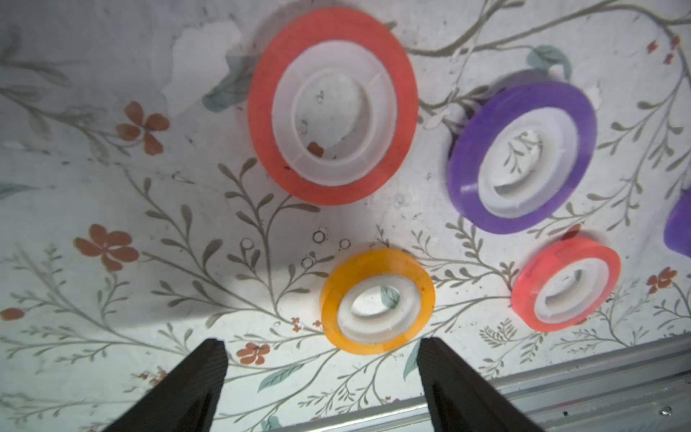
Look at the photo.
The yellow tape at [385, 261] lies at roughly 10.7 cm from the camera.
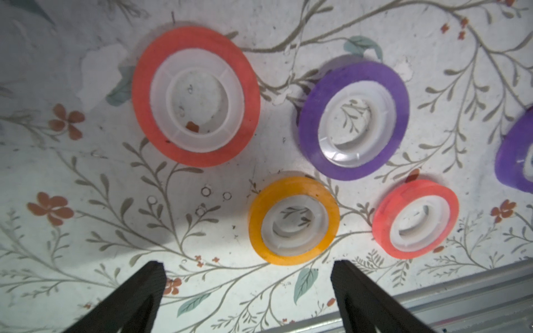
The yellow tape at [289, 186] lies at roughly 10.3 cm from the camera.
